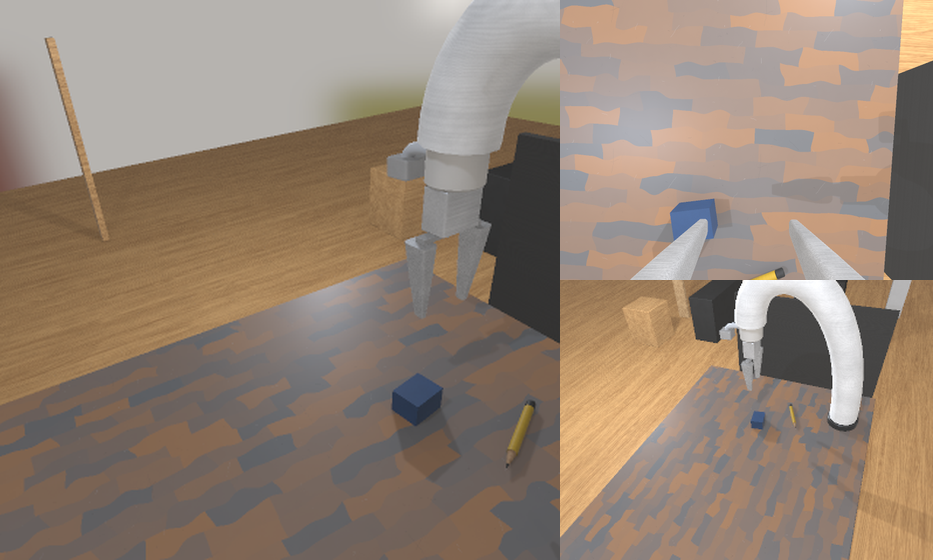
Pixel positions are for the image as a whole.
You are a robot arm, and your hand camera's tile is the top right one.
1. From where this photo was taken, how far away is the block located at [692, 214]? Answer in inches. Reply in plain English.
From the viewpoint of this photo, the block located at [692, 214] is 8.4 in away.
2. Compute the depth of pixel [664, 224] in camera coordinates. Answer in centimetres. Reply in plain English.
Measured from the camera, pixel [664, 224] is 24.5 cm away.
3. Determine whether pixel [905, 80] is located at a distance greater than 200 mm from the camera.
yes
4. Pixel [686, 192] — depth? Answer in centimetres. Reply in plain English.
Pixel [686, 192] appears at a camera distance of 24.3 cm.
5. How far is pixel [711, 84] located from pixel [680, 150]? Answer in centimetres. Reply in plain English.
distance from pixel [711, 84] to pixel [680, 150] is roughly 9.1 cm
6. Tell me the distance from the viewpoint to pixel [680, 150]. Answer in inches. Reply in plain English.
From where the picture was taken, pixel [680, 150] is about 9.5 in away.
